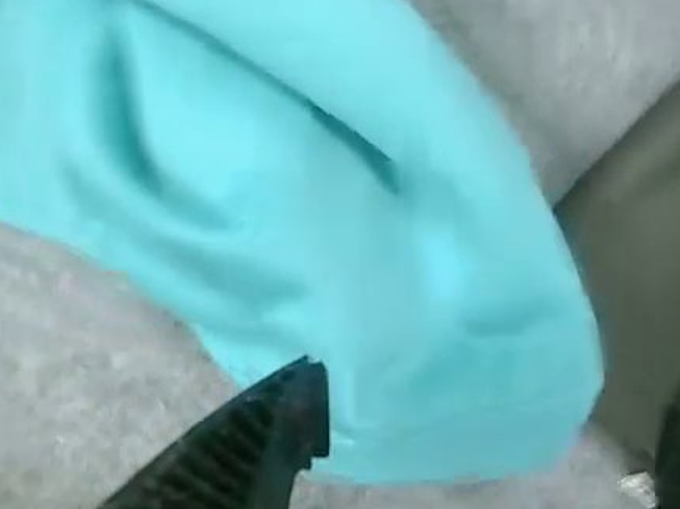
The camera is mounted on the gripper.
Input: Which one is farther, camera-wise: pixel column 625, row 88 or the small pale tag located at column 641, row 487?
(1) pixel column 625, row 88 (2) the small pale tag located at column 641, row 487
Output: (2) the small pale tag located at column 641, row 487
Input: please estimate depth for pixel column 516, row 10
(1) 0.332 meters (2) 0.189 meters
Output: (2) 0.189 meters
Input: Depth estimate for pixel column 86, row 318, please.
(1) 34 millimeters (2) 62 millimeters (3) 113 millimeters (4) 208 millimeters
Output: (4) 208 millimeters
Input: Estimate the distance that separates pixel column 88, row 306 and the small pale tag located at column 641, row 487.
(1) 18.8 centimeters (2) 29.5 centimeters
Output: (1) 18.8 centimeters
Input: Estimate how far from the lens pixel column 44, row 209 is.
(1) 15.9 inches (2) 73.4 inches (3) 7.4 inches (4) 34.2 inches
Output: (3) 7.4 inches
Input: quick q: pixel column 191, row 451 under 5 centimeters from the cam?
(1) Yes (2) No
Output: (2) No
